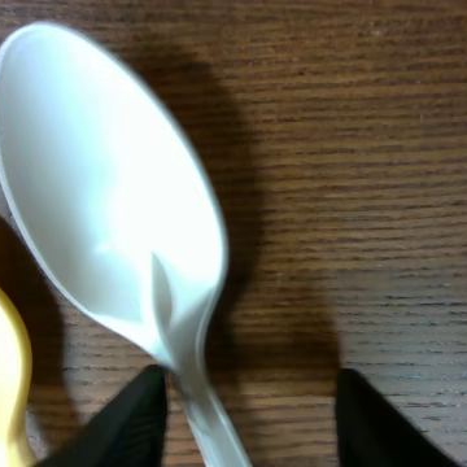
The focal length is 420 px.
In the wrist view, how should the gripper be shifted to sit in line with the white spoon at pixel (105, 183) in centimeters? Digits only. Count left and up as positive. [+2.9, +4.5]
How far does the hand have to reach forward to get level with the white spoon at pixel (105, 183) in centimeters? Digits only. 0.9
